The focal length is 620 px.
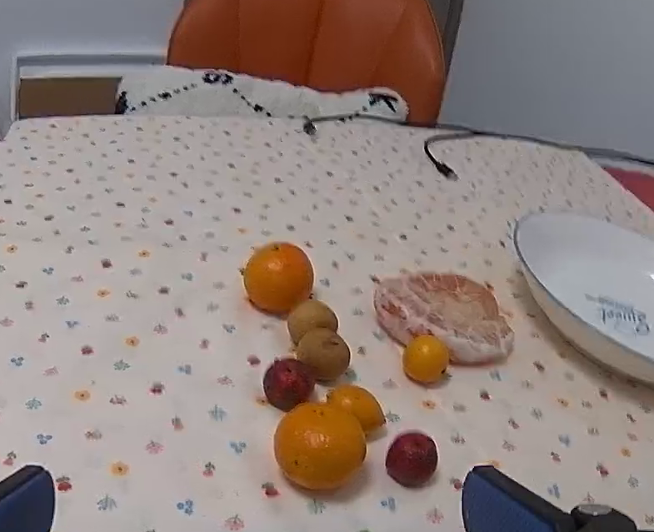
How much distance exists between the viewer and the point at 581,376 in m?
0.370

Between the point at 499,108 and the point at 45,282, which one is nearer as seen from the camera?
the point at 45,282

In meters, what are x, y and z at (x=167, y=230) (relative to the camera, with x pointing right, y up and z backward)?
(-0.113, 0.026, -0.430)

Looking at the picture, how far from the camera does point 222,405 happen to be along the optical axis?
29.5cm

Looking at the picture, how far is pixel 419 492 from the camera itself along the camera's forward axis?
270 mm

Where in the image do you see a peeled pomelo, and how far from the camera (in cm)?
[441, 318], 36.1 cm

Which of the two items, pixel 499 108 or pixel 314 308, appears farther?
pixel 499 108

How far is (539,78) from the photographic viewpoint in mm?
1589

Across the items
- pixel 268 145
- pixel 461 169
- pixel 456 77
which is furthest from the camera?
pixel 456 77

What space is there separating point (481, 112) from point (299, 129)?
134.1 cm

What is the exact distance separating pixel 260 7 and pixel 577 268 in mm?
794

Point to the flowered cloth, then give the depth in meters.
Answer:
[101, 284], 0.360 meters

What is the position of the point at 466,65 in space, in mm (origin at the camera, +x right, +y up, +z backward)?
(461, 657, -1924)

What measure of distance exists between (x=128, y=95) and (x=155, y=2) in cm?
87.3

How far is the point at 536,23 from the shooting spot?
5.165 feet

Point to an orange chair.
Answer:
(310,35)

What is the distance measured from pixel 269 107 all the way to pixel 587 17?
930mm

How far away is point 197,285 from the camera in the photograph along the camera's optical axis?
1.236 ft

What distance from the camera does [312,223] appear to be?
0.475 meters

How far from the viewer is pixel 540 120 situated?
159.8 cm
